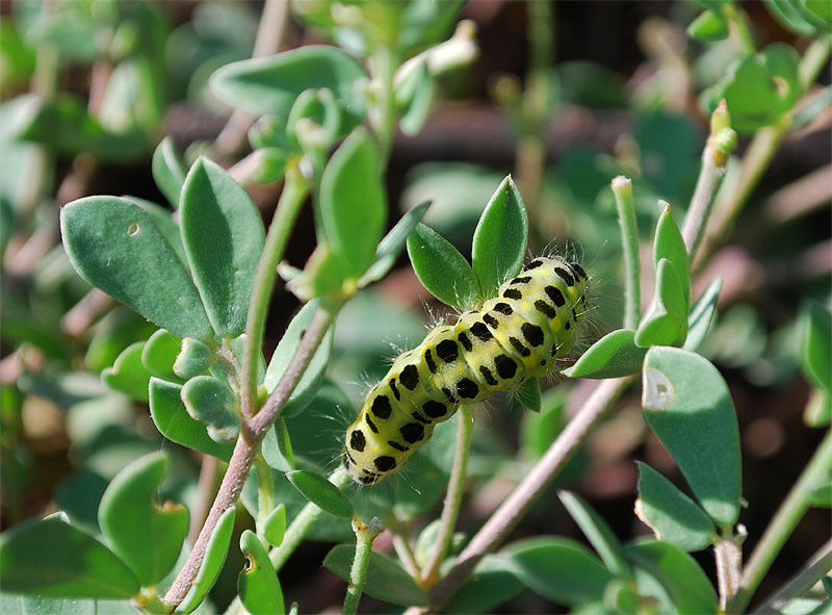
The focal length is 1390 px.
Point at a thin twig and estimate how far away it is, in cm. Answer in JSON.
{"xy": [451, 493], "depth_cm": 9.7}
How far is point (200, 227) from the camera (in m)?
0.089
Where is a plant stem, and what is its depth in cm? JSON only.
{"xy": [266, 281], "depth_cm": 7.9}
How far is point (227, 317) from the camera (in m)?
0.089
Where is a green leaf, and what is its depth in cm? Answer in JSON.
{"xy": [696, 428], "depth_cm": 9.0}
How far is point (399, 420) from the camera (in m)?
0.098
